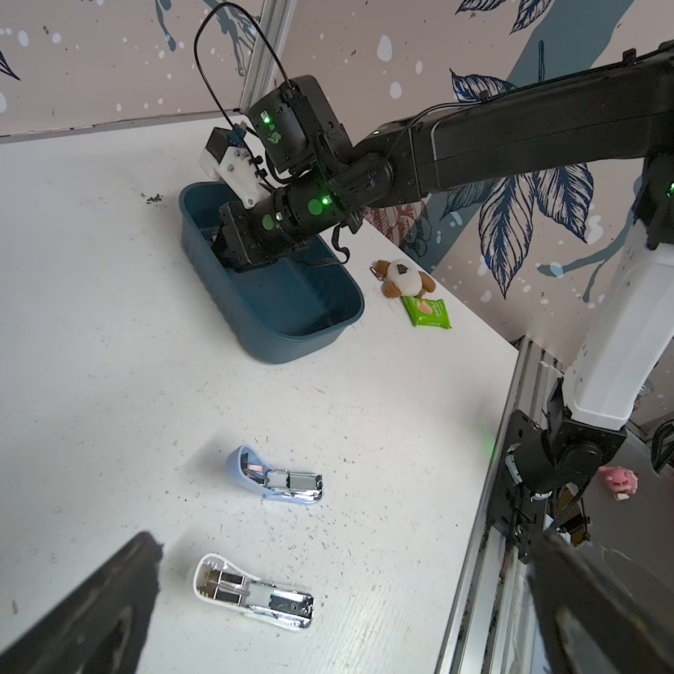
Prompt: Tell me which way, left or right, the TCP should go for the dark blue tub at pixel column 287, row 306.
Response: left

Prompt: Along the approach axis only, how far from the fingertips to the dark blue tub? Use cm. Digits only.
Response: 40.8

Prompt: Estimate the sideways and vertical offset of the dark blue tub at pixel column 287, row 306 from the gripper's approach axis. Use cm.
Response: left: 6.9, down: 11.4

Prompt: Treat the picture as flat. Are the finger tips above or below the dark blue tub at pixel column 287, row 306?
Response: below

